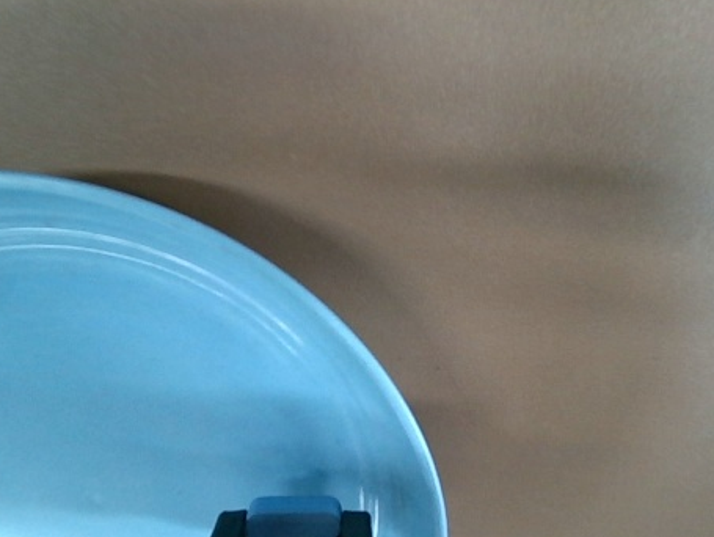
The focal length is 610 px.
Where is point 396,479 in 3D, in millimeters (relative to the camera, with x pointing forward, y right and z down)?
(153, 10, 54)

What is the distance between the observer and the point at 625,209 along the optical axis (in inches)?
5.78

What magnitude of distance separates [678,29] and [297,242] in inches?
3.72

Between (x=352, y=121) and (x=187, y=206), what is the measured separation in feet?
0.144

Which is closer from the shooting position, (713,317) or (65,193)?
(65,193)

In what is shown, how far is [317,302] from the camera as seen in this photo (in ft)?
0.415

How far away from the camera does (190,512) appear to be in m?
0.170

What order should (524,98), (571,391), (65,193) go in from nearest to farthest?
1. (65,193)
2. (524,98)
3. (571,391)

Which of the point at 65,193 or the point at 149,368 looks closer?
the point at 65,193

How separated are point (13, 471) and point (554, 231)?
160 millimetres

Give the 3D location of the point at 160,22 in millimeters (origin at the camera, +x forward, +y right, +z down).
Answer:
(132, -42, -52)

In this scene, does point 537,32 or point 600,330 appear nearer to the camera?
point 537,32

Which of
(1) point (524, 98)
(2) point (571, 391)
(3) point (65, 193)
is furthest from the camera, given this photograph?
(2) point (571, 391)

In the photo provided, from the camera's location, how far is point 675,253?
0.151m

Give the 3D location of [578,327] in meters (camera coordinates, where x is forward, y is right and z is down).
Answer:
(0.157, 0.056, 0.015)

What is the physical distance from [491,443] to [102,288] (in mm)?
111

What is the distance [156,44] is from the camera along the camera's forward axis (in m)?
0.134

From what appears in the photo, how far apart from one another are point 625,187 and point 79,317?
0.134 m

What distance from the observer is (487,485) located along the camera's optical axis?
0.173m

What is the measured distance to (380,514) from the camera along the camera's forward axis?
6.35 inches

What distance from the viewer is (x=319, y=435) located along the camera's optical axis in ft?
0.522

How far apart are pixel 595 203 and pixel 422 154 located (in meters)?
0.043

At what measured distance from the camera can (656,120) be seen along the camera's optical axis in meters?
0.140
